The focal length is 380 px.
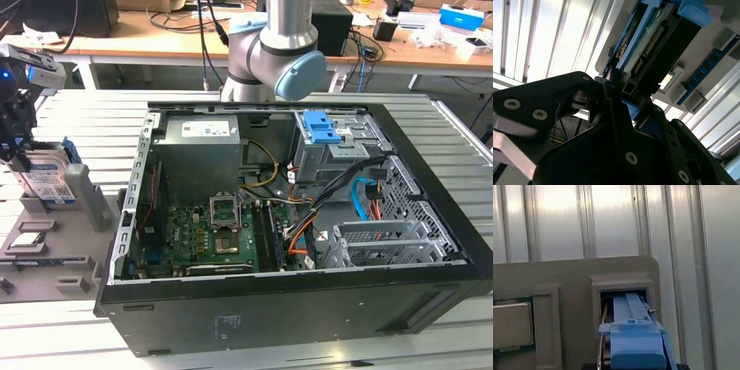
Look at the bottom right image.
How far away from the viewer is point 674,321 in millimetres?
281

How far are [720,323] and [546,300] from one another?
127mm

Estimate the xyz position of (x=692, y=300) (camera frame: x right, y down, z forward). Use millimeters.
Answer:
(55, 16, 281)

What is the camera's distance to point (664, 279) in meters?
0.278

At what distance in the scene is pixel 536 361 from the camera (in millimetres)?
263

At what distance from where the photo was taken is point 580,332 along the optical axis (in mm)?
268

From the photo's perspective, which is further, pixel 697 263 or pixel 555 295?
pixel 697 263

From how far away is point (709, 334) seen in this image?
0.934ft

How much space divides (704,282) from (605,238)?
80mm

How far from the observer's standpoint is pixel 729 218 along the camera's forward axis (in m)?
0.277

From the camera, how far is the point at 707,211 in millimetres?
276

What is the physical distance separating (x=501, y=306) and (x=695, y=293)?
13.8 cm

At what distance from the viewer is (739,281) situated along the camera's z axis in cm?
28.1

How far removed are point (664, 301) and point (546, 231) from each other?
0.100 meters

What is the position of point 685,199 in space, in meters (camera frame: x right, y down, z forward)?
(0.051, -0.057, 0.274)

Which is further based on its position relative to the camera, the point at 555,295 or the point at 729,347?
the point at 729,347

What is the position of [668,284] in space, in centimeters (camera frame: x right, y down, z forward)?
(3.8, 0.4, 27.8)

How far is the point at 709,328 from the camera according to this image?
284mm

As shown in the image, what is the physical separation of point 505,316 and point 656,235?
0.392ft

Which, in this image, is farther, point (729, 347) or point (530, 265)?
point (729, 347)
